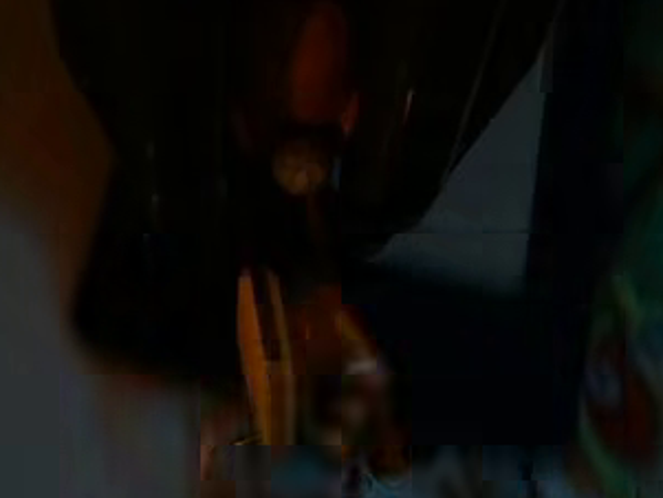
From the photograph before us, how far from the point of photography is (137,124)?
0.269 feet

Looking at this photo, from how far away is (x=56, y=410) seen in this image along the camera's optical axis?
0.11 meters

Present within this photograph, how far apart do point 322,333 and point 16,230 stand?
5.0 cm

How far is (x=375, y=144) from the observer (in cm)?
8.8

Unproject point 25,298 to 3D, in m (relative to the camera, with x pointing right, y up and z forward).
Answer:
(-0.042, -0.007, 0.116)

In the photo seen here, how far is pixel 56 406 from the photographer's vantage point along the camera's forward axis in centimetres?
11.4

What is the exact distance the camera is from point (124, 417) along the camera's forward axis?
0.12 m

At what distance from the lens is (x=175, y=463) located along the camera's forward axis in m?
0.12

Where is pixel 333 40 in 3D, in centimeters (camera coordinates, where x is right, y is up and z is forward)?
(0.0, 2.0, 8.7)

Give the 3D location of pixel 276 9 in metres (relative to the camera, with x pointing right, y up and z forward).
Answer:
(-0.005, 0.022, 0.085)

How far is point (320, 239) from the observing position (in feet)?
0.31

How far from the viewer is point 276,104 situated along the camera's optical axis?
0.09 m

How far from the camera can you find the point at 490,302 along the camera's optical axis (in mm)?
133
